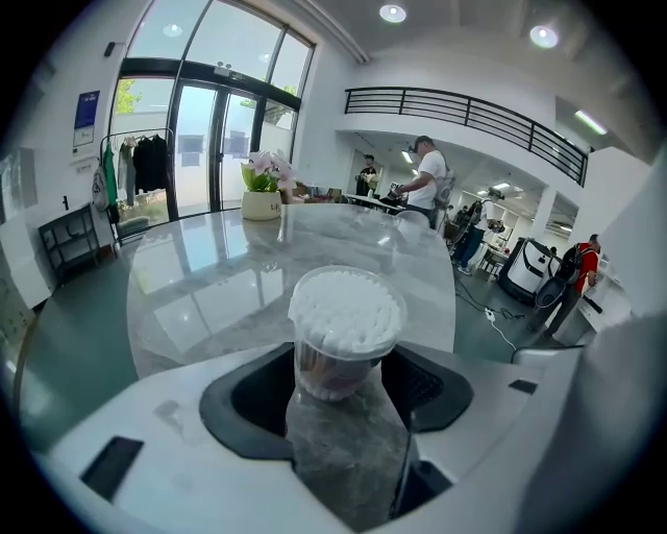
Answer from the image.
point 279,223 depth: 41 cm
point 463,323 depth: 123 cm
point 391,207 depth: 158 cm
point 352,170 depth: 481 cm
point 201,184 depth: 202 cm
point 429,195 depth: 135 cm
